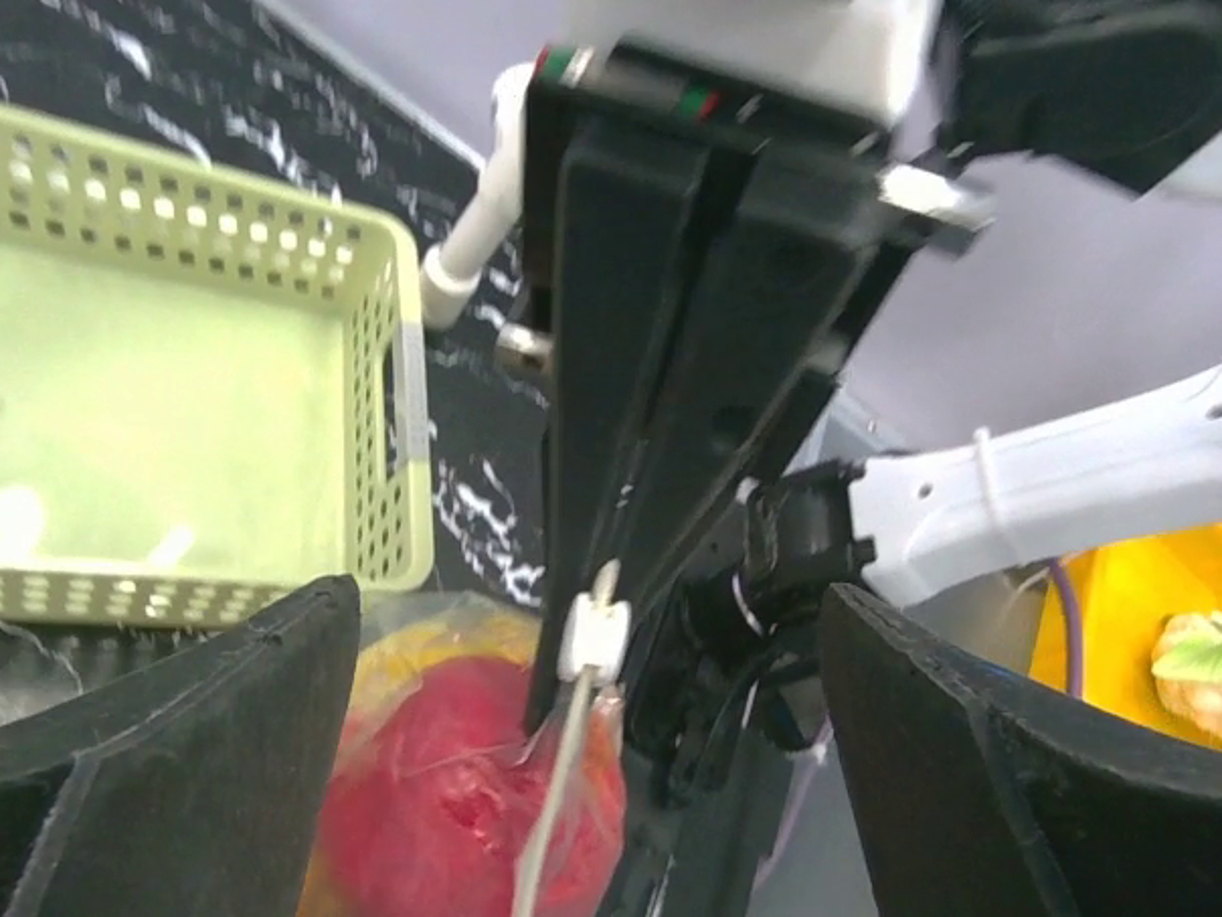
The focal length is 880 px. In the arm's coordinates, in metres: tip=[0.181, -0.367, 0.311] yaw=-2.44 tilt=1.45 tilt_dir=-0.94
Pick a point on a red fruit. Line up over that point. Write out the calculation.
Red fruit: pixel (431, 810)
Where the gripper would land: (432, 705)
Gap right in the picture ≈ 0.001 m
Gap up in the picture ≈ -0.024 m
Picture right, in the arm's axes = (cos(yaw), sin(yaw)) = (cos(-2.44), sin(-2.44)) = (-0.764, -0.645)
Picture up, in the arm's axes = (-sin(yaw), cos(yaw)) = (0.645, -0.764)
Move = gap right × picture right + gap up × picture up = 0.001 × (-0.764, -0.645) + (-0.024) × (0.645, -0.764) = (-0.016, 0.018) m
Target = tip + move = (0.181, -0.367) + (-0.016, 0.018) = (0.165, -0.349) m
Length of the move = √((-0.016)² + 0.018²) = 0.024 m
Lined up before the move (within 0.02 m)? 0.024 ≥ 0.02, so no
